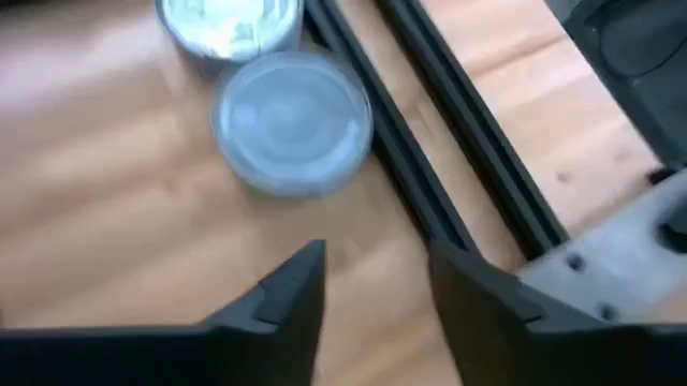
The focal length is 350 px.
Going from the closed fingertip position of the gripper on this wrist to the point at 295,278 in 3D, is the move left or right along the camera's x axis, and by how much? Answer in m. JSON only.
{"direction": "left", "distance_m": 0.023}

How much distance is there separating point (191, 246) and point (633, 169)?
295 millimetres

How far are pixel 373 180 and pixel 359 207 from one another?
0.064ft

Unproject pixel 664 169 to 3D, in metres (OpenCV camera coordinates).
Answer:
(0.211, -0.016, 0.232)

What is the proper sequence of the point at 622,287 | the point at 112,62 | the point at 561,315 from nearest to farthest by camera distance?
the point at 561,315
the point at 622,287
the point at 112,62

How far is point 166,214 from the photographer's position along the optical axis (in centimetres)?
19.9

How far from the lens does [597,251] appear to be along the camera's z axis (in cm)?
20.2

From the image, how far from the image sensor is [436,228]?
203 millimetres

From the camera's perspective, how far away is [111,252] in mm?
190

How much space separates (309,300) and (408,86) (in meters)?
0.193

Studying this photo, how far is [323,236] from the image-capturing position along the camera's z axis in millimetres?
208

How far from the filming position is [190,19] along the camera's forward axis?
0.184 metres

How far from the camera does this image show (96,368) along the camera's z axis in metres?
0.036

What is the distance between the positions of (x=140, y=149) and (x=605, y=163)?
0.990 feet

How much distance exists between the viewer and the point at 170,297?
0.618 ft

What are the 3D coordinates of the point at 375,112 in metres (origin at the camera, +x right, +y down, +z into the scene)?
(0.015, -0.051, 0.218)

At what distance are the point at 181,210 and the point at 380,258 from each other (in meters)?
0.119

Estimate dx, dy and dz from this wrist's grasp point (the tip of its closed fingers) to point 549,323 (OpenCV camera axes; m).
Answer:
(0.023, 0.004, -0.050)

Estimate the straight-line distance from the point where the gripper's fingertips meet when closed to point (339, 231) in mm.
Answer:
103

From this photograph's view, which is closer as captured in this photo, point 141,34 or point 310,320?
point 310,320

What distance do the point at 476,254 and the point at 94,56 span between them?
10.40 inches

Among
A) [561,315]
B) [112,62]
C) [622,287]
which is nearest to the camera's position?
[561,315]

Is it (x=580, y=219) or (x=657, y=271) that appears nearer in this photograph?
(x=657, y=271)

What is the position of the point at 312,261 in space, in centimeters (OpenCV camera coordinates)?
(-0.9, 1.7, 8.6)

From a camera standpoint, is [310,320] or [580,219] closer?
[310,320]

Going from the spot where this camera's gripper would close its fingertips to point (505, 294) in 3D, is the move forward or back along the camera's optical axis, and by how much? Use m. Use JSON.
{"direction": "back", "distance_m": 0.040}

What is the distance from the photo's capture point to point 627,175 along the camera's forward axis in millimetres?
239
